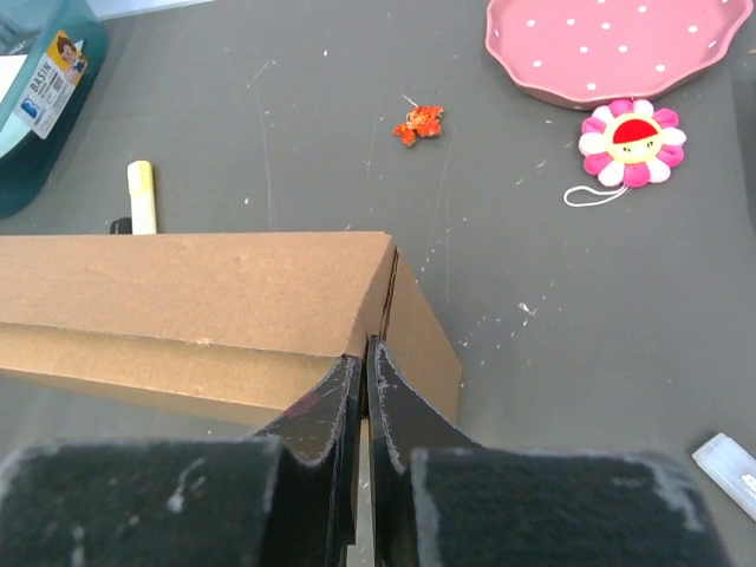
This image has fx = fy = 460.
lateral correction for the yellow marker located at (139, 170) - left
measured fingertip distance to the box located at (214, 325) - 5.4 cm
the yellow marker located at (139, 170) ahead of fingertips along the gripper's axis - 31.9 cm
